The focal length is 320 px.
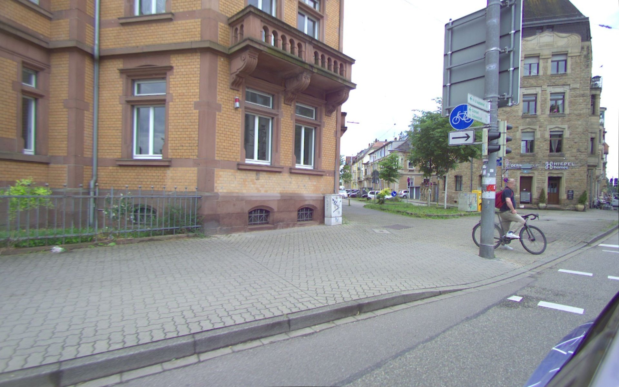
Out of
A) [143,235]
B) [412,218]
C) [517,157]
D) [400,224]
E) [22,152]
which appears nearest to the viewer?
[143,235]

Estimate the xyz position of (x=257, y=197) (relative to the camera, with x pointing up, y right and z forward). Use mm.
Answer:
(-213, -1390, 9292)

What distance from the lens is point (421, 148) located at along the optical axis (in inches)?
872

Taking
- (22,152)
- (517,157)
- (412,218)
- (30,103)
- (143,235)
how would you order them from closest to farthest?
(143,235)
(22,152)
(30,103)
(412,218)
(517,157)

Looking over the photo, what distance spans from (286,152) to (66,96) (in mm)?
6057

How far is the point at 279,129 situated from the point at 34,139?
6.53 meters

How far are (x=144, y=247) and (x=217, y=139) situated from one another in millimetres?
3213

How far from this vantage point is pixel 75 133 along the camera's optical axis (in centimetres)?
841

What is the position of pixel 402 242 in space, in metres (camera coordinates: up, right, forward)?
(-1.31, 2.54, 8.34)

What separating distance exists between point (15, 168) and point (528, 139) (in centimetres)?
3659

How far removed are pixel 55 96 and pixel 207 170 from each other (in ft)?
15.1

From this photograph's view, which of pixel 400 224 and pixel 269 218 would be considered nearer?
pixel 269 218

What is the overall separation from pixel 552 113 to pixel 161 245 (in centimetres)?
3545

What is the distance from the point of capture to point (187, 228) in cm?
806

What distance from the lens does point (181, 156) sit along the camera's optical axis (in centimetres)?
834

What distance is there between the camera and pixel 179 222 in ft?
25.6

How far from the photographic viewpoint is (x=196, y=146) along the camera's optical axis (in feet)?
27.1

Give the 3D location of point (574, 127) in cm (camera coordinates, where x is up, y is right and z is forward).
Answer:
(545, 2451, 2910)

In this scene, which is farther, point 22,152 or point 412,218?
point 412,218

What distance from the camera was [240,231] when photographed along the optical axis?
888 cm

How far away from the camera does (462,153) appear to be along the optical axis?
65.8 ft

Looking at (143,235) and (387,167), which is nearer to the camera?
(143,235)

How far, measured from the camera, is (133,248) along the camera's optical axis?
636cm
